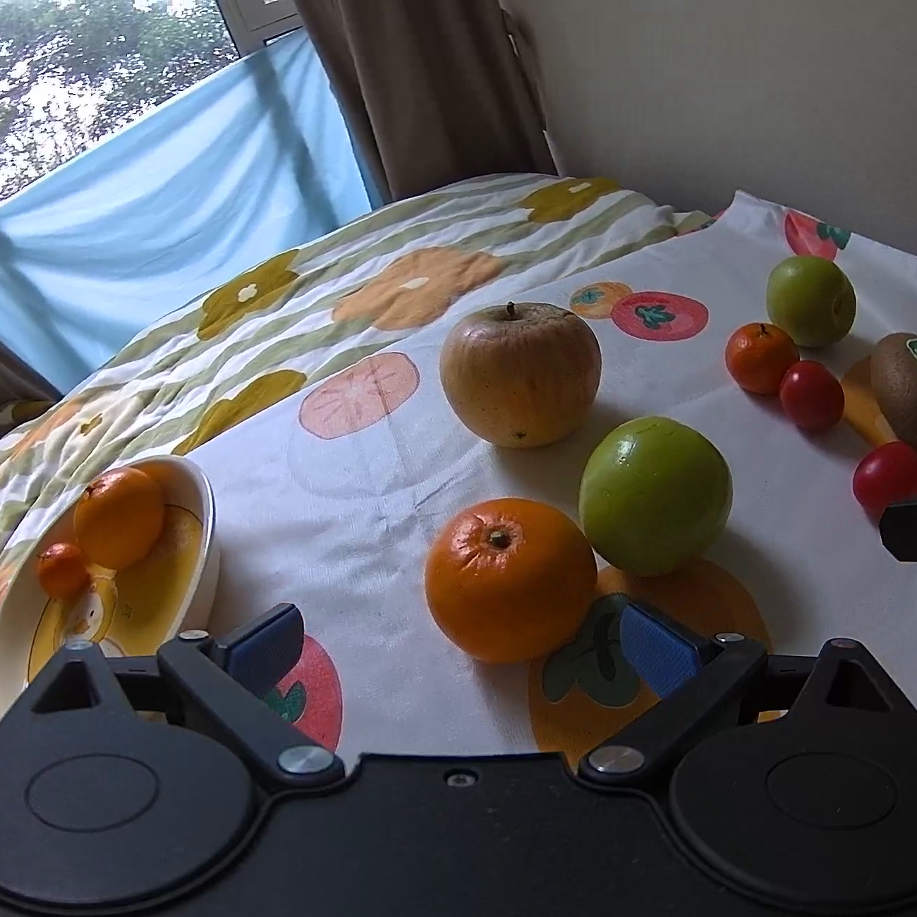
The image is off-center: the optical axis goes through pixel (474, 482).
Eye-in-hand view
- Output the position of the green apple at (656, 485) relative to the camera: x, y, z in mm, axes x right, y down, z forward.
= 62, -2, 161
